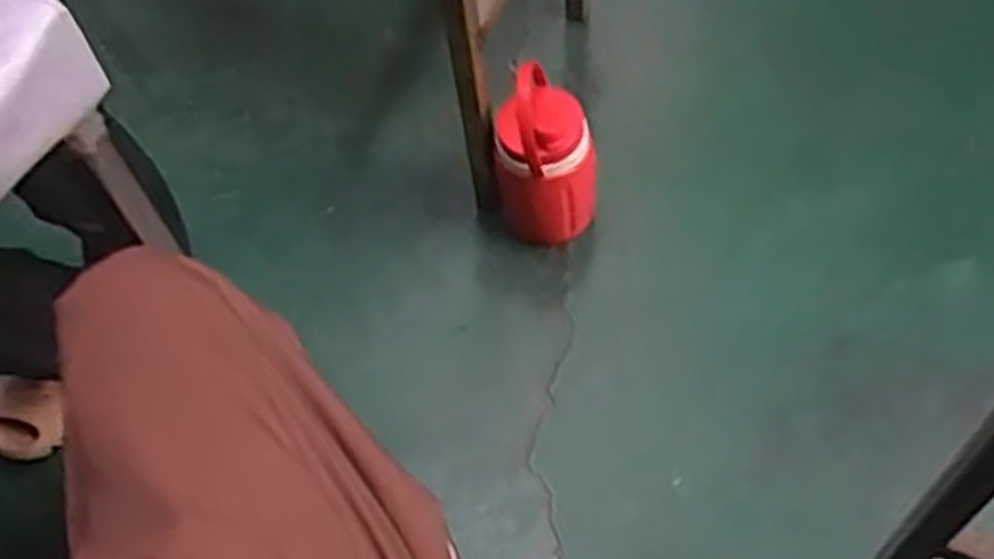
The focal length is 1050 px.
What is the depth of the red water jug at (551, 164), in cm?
131.4
